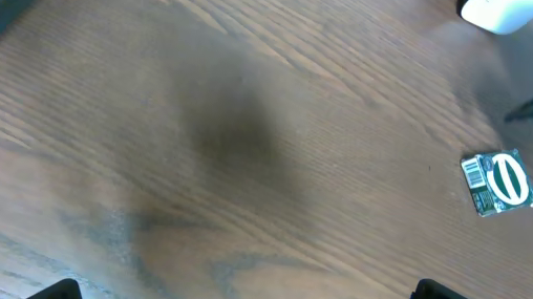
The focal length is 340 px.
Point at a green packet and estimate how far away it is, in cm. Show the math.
Position in the image: (498, 180)
Endpoints: (489, 153), (508, 210)
Size in pixels = sqrt((508 - 489)^2 + (210 - 153)^2) = 60 px
Actual size: about 6.5 cm
Depth = focal length * actual size / size in pixels = 340 * 6.5 / 60 = 36.8 cm
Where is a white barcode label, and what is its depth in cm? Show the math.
Position in the image: (470, 165)
Endpoints: (469, 160), (478, 187)
Size in pixels = sqrt((478 - 469)^2 + (187 - 160)^2) = 28 px
Actual size: about 3.1 cm
Depth = focal length * actual size / size in pixels = 340 * 3.1 / 28 = 37.6 cm
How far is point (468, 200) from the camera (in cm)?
36.8
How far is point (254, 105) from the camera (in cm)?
32.1
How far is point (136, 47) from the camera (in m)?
0.302
